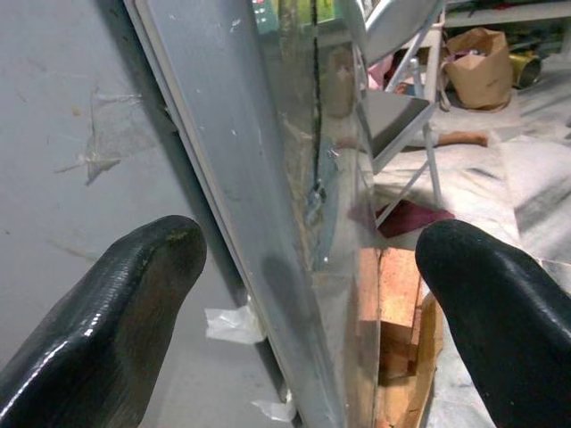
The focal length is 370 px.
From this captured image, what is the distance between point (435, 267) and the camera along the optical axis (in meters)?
0.092

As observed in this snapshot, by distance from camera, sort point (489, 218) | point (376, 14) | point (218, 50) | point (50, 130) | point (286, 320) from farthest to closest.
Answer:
point (489, 218) > point (376, 14) > point (286, 320) > point (50, 130) > point (218, 50)

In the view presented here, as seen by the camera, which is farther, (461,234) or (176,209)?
(176,209)

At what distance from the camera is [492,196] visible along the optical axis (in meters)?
1.203

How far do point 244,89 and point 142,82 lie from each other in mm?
37

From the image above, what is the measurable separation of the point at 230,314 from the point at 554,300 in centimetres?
16.7

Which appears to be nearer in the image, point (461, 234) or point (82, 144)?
point (461, 234)

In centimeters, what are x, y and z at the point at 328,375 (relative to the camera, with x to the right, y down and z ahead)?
(2.6, 10.4, 23.2)

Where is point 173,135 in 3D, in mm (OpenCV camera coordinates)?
(-44, -30, 139)

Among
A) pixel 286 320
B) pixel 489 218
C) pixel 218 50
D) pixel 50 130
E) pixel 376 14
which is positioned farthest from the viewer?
pixel 489 218

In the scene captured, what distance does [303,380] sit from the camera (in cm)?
22.5

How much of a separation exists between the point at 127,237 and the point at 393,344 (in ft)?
2.589

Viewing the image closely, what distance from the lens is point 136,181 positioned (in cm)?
15.4

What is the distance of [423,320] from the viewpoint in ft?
2.808

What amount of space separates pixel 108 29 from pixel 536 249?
3.879 ft

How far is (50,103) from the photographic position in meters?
0.139

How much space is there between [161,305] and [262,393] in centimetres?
20.8

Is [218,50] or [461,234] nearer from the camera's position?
[461,234]

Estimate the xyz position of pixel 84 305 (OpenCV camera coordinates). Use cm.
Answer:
(-3.4, 1.6, 6.1)

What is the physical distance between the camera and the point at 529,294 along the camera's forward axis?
6.3cm

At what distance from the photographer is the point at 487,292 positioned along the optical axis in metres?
0.072

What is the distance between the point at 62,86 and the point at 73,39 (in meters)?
0.020

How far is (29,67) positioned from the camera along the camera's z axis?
13.0cm
